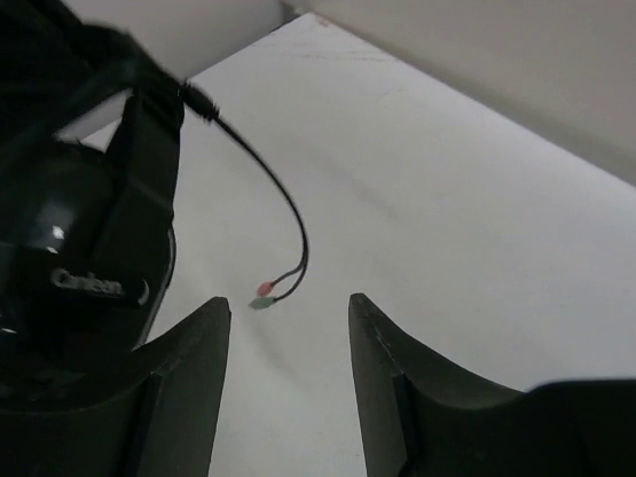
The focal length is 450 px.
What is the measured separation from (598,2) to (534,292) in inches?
10.81

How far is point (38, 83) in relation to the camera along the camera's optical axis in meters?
0.237

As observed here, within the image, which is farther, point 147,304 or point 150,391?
point 147,304

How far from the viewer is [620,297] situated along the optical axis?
41.0 cm

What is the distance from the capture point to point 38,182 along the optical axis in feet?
0.479

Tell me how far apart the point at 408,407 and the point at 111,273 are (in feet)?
0.368

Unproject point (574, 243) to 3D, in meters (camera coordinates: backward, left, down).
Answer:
(-0.452, -0.254, 0.005)

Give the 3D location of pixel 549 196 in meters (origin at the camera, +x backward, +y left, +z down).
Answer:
(-0.491, -0.248, -0.045)

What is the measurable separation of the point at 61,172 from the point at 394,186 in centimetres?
43.2

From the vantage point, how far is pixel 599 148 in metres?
0.513

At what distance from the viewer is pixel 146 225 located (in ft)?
0.524

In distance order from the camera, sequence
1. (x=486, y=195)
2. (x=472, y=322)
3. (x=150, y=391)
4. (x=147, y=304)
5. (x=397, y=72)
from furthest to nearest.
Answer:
(x=397, y=72) > (x=486, y=195) > (x=472, y=322) > (x=147, y=304) > (x=150, y=391)

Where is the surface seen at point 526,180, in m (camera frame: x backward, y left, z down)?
(-0.510, -0.232, -0.064)

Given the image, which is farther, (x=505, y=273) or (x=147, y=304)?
(x=505, y=273)

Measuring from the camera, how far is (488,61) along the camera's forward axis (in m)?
0.569

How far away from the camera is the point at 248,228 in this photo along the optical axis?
0.543 m

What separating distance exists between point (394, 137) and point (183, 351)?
0.536m

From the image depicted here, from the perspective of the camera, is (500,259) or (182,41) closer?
(500,259)

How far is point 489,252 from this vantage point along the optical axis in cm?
46.3

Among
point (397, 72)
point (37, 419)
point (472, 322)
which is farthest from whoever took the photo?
point (397, 72)

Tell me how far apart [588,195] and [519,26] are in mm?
199

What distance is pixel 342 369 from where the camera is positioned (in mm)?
415

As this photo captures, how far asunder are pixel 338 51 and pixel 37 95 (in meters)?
0.575
